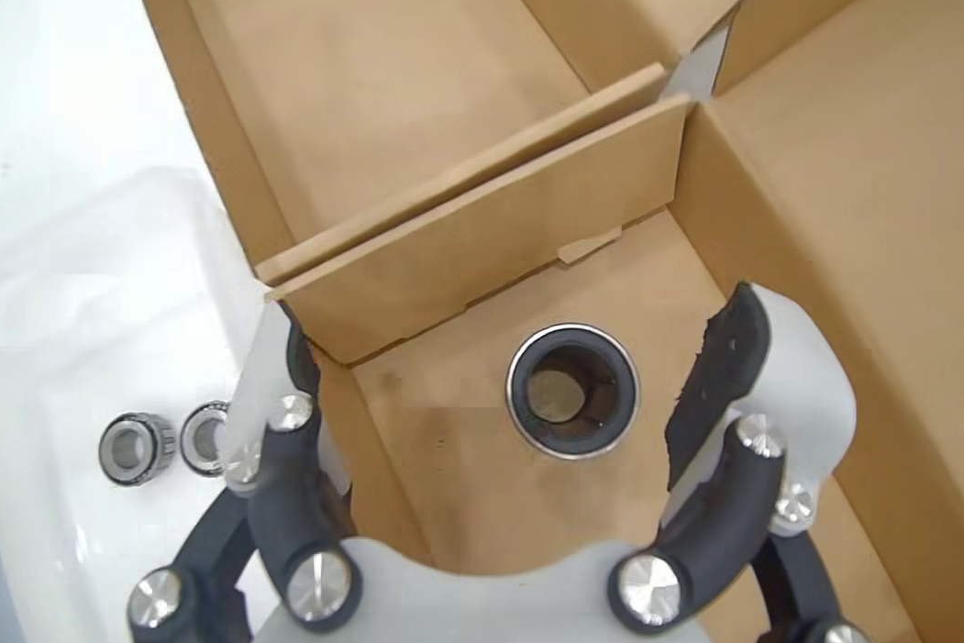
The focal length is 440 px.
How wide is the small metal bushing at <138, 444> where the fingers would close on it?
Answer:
Looks like 40 mm.
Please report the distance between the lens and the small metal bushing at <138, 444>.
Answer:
232 mm from the camera.
